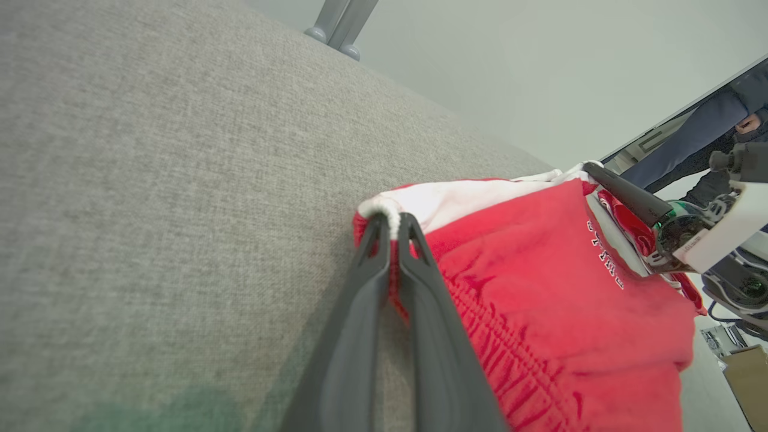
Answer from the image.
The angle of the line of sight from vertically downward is 48°.
